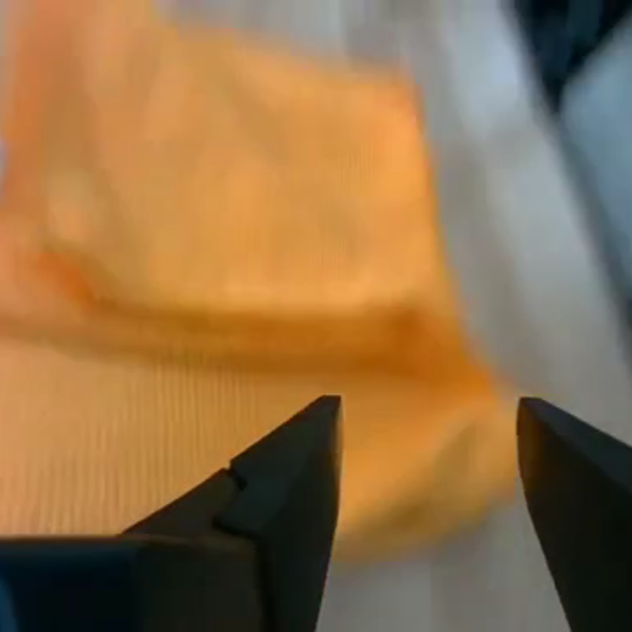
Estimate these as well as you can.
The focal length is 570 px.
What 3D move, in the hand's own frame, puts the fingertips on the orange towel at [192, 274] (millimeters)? 63 left, 13 up, 58 forward
